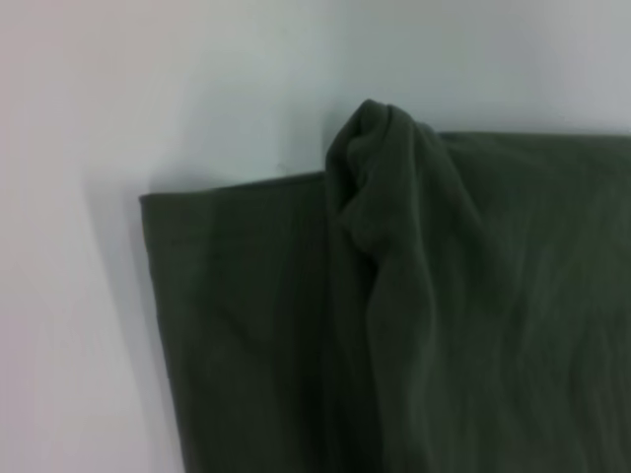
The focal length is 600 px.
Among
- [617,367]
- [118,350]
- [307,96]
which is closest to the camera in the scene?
[118,350]

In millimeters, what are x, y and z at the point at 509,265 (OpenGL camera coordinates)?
(72, -9, -216)

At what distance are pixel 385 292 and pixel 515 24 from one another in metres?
0.134

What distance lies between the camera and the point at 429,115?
0.733 ft

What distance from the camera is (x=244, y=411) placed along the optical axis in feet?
0.576

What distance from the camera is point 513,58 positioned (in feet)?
0.800

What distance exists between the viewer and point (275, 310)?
183 millimetres

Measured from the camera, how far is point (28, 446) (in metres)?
0.155

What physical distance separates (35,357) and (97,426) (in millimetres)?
25

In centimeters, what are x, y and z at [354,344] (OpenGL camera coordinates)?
(1.4, -3.2, -18.5)

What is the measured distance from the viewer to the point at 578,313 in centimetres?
23.8

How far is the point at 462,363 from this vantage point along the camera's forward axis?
0.209 meters

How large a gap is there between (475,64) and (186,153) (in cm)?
12.2

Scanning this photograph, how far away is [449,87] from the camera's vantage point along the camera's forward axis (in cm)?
22.8

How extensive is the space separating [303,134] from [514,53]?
4.09 inches

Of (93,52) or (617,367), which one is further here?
(617,367)

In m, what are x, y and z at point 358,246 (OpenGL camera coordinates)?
(0.015, -0.002, -0.183)

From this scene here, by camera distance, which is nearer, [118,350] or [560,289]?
[118,350]

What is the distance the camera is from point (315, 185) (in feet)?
0.633

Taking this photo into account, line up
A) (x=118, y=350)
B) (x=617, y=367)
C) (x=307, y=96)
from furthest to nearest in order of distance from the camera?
(x=617, y=367)
(x=307, y=96)
(x=118, y=350)

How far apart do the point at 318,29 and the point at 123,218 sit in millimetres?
93

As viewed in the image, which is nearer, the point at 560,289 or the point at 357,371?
the point at 357,371

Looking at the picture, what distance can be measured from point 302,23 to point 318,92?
0.93 inches
